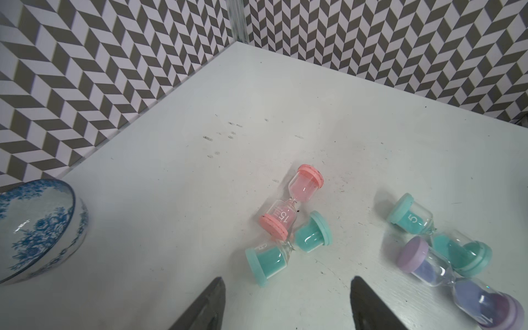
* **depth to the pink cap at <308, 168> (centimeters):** 26.7
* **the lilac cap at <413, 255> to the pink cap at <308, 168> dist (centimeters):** 15.3
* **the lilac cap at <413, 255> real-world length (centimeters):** 4.2
